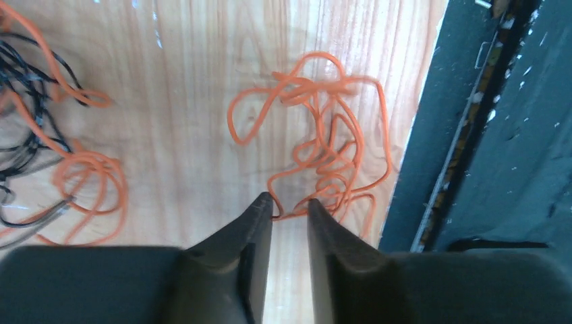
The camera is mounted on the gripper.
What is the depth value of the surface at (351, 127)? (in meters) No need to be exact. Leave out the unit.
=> 0.14
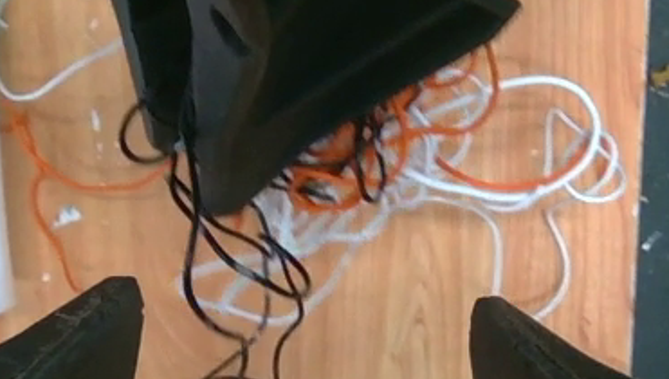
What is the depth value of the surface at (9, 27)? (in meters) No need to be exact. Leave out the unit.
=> 0.31
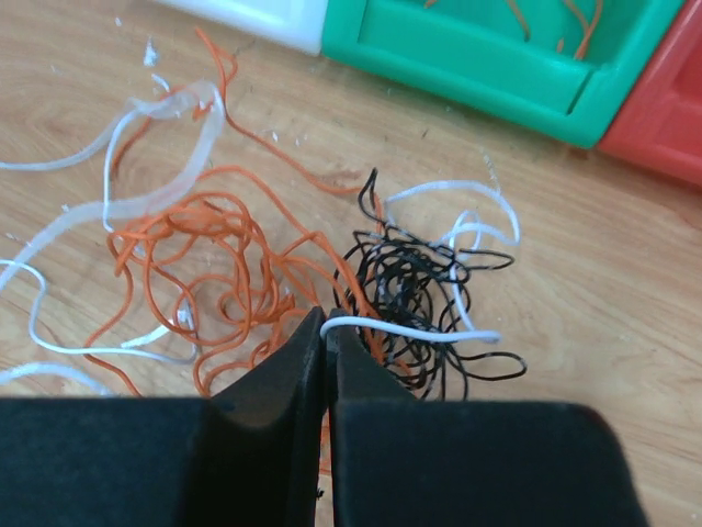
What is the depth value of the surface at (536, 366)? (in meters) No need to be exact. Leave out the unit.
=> 0.19
